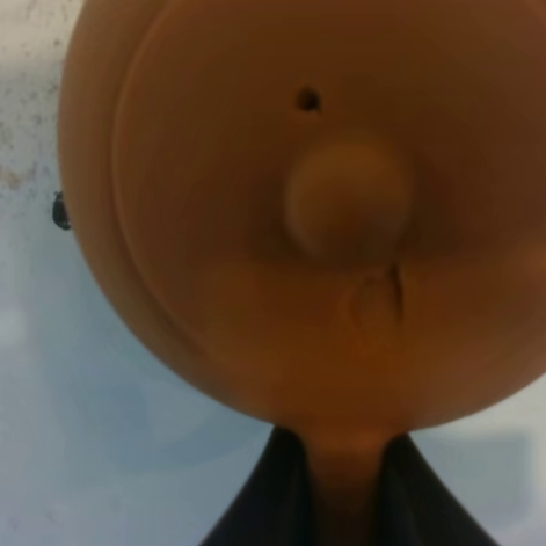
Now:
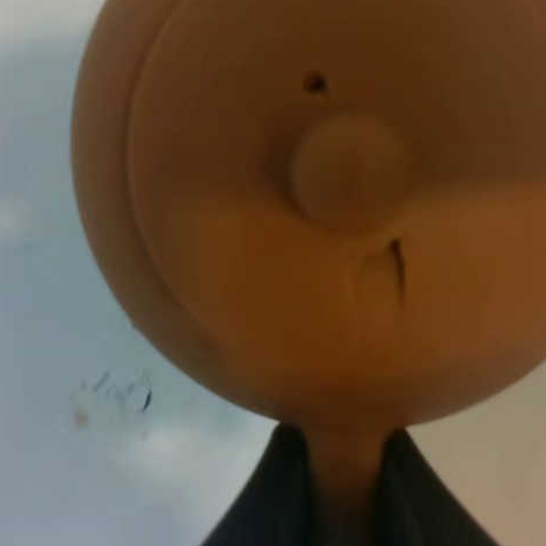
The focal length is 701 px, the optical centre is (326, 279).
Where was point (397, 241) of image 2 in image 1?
moved
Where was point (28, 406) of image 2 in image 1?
out of view
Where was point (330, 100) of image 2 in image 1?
moved
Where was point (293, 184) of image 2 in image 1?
moved
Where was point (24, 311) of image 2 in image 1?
out of view
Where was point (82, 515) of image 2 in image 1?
out of view
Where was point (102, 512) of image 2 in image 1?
out of view
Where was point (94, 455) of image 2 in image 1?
out of view
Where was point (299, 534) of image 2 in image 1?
on the gripper
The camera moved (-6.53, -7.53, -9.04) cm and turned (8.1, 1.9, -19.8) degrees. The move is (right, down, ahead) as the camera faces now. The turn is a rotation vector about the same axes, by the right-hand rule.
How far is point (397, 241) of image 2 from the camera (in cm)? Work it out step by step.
In image 1: it moved, so can't triangulate
Depth: about 8.6 cm
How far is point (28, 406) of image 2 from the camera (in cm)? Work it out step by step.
In image 1: out of view, so can't triangulate
Depth: about 25.4 cm
